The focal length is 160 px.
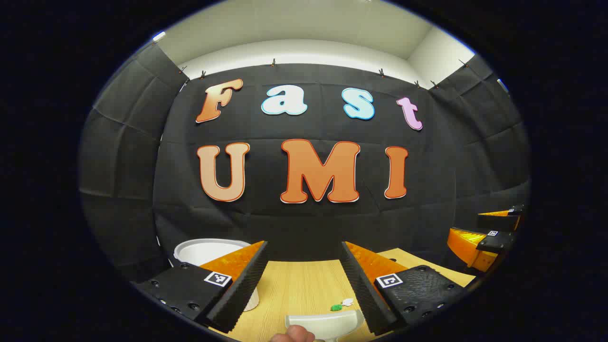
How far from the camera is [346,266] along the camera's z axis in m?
0.098

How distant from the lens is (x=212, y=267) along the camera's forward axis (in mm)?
68

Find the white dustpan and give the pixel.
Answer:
[327,323]

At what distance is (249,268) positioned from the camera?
0.077m

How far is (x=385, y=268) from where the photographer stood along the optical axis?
0.071 m

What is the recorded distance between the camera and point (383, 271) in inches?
2.65

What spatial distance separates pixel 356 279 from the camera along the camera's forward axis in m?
0.072

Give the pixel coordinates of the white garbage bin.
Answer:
[206,251]

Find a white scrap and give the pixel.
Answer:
(347,301)

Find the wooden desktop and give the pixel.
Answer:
(299,285)

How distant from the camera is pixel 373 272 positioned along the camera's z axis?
70 mm
